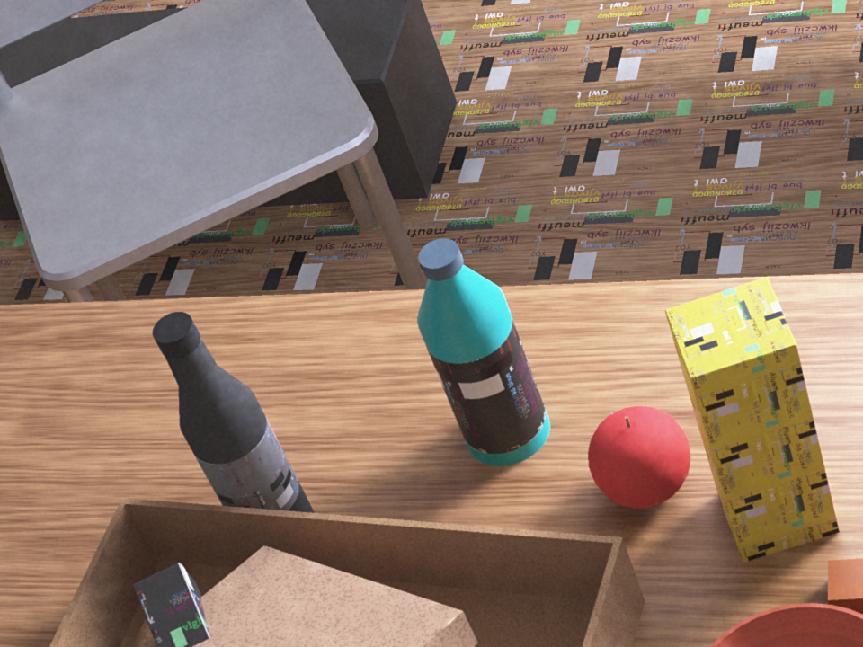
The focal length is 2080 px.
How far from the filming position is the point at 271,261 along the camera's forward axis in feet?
10.06

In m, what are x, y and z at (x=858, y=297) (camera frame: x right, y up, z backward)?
(0.332, 0.020, -1.615)

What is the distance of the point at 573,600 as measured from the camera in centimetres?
148.7

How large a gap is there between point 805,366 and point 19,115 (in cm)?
140.9

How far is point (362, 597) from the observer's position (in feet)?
4.61

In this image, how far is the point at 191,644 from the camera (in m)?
1.44

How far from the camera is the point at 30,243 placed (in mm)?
2504

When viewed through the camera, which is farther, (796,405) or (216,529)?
(216,529)

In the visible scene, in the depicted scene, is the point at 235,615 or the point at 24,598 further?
the point at 24,598

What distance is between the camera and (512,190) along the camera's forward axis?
9.929ft

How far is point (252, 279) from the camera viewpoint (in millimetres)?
3052

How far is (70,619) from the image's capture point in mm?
1513

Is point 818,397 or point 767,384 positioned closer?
point 767,384

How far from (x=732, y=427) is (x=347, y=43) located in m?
1.71

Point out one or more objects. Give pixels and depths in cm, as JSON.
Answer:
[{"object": "bottle", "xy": [479, 359], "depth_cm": 151.4}]

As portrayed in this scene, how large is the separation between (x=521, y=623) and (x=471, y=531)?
0.08 m

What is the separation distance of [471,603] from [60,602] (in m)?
0.34

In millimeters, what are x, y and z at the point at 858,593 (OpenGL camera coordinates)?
(288, -183, -1404)
